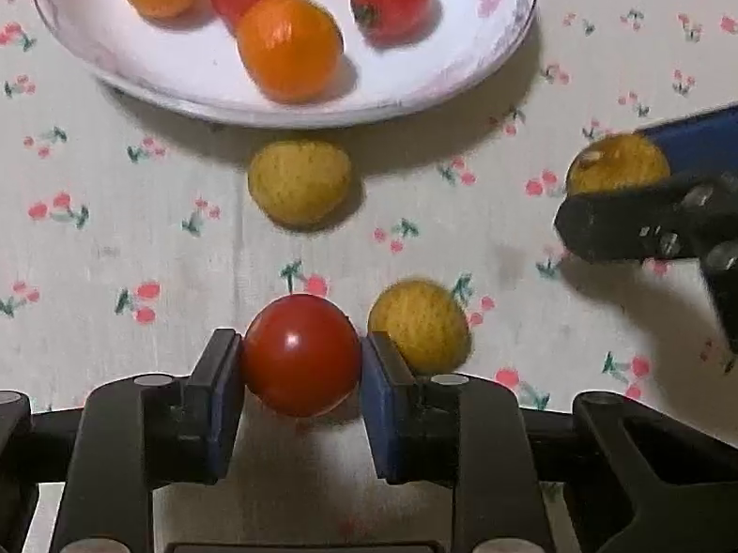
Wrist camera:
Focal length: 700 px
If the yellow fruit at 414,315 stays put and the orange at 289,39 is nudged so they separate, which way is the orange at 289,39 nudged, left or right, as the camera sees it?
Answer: Left.
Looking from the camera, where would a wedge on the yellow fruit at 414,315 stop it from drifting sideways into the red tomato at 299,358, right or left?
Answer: Left.
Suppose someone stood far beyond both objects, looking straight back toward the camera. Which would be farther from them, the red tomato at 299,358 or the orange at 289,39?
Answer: The red tomato.
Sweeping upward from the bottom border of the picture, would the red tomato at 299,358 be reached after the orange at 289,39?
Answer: No.
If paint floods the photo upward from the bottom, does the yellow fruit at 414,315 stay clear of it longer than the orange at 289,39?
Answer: No.
